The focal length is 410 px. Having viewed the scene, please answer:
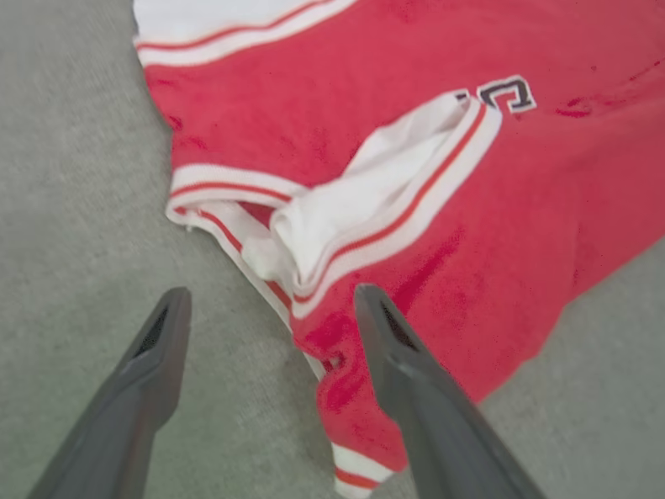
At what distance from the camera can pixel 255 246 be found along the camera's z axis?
17.3cm

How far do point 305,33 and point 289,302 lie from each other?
16.0 centimetres

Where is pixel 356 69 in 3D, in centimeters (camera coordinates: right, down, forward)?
(1.3, -10.2, 23.5)

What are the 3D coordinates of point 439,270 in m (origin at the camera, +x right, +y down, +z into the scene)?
(0.045, 0.009, 0.183)

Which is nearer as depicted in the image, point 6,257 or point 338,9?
point 6,257

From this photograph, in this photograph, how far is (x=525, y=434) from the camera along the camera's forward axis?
0.651ft

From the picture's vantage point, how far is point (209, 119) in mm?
193

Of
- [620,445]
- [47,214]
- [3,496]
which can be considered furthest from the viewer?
[620,445]

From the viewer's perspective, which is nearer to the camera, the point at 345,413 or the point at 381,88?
the point at 345,413

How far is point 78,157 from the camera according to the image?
0.18 metres

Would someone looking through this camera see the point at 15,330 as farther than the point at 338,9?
No

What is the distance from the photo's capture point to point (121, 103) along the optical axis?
0.648 feet

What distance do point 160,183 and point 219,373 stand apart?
91 millimetres

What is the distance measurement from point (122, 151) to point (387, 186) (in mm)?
126

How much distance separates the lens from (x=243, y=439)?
0.16 m

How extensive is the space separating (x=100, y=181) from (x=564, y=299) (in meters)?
0.23

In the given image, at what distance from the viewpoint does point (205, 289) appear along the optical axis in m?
0.17

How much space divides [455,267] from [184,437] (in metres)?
0.13

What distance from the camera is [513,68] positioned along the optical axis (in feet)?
0.92

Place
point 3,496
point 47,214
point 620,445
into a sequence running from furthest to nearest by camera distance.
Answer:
point 620,445, point 47,214, point 3,496

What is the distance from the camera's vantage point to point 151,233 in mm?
174

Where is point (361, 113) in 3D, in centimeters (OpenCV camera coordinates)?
(1.6, -7.3, 22.3)

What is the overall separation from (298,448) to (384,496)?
0.128ft
